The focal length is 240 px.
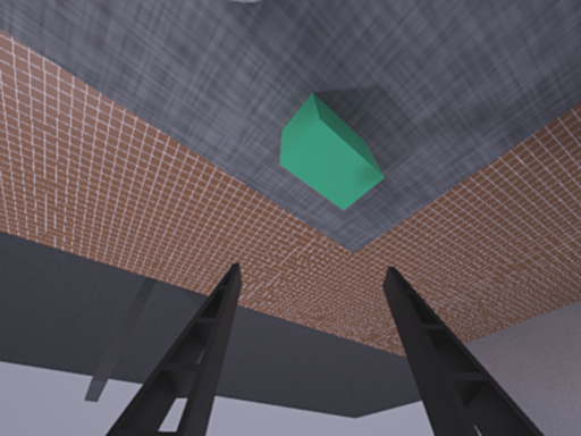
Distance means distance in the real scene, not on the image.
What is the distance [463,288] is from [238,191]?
437 millimetres

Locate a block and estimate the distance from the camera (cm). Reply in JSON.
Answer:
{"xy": [328, 154], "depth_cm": 19.2}

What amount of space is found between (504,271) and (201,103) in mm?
522

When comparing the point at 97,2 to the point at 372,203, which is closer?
the point at 97,2

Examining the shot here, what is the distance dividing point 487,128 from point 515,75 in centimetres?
4.8

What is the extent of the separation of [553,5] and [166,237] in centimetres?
46.4

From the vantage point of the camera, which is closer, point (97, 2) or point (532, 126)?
point (97, 2)

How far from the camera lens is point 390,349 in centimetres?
62.2

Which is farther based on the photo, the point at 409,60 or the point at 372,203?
the point at 372,203

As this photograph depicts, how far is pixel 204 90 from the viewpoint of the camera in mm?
227

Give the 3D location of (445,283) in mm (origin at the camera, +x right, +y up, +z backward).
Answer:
(276, -116, -433)

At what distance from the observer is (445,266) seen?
40.2cm

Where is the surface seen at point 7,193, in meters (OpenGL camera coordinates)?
(-0.356, 0.031, -0.306)

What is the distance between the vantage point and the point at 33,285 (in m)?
1.843

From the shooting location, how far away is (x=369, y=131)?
0.827 feet

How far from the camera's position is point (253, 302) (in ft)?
1.560

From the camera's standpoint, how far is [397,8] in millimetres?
189

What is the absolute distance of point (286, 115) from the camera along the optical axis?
0.793 feet
